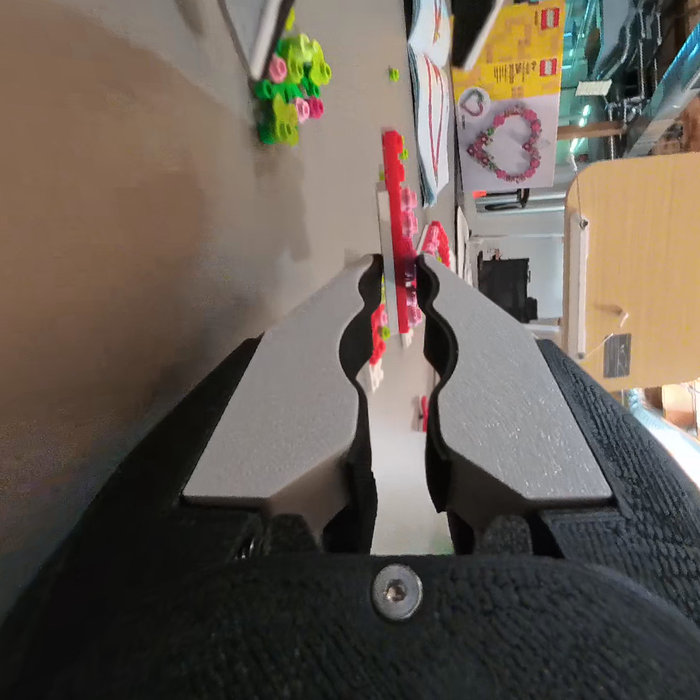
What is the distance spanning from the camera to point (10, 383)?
0.232ft

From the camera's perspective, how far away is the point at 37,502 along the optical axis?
7.6 centimetres

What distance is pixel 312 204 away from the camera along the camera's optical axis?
158 millimetres

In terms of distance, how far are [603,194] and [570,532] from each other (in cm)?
59.1

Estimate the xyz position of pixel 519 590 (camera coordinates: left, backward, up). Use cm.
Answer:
(-2.0, -5.2, -2.8)

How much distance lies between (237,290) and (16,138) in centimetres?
5.8

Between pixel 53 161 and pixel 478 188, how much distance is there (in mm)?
656

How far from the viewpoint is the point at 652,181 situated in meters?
0.49

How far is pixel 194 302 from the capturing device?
10.4cm

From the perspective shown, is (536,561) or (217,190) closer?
(536,561)

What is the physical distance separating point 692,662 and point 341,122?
0.642ft

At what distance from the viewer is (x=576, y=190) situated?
0.51 meters

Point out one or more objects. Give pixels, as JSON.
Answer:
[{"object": "open instruction booklet", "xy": [429, 96]}]

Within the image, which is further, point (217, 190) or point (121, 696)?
point (217, 190)

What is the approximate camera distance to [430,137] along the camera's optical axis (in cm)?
36.6

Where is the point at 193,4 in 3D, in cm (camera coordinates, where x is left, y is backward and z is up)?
(3.7, -9.6, 8.3)

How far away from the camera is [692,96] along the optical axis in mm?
3636

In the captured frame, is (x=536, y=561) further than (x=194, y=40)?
No
